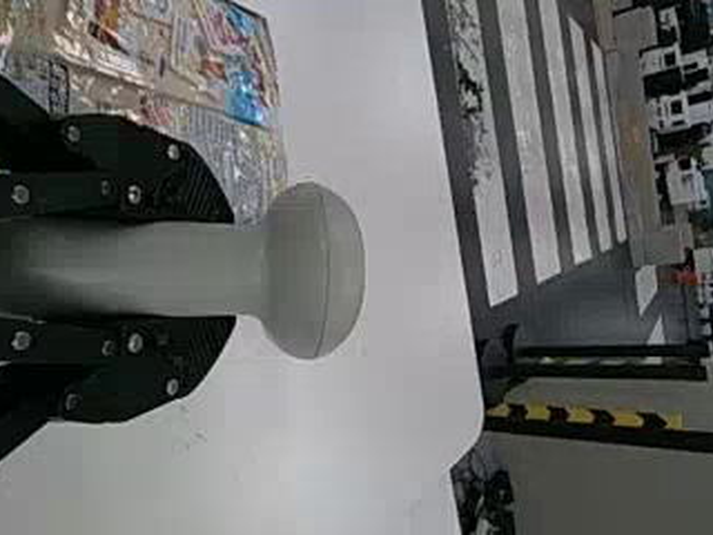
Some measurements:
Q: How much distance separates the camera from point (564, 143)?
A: 380 cm.
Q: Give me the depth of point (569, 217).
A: 368 cm.
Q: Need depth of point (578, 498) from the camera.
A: 206 cm.
